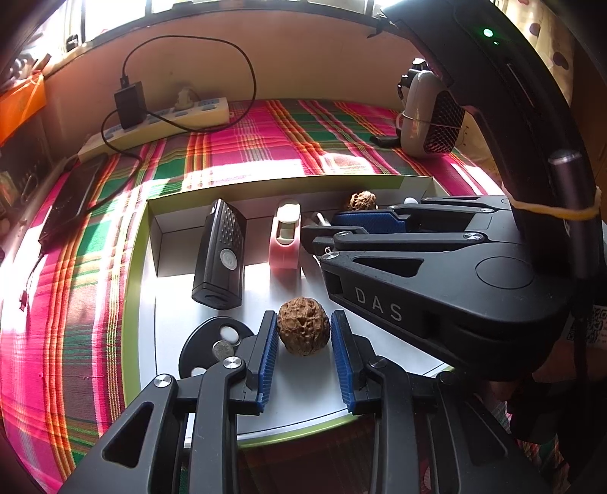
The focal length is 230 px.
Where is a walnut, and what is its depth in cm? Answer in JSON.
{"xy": [304, 330], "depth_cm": 10.5}
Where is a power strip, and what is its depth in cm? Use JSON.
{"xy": [207, 112], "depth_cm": 26.1}
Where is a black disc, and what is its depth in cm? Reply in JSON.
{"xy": [197, 352], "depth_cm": 9.0}
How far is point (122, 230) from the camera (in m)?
0.157
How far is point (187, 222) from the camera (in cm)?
15.5
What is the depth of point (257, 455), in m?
0.086
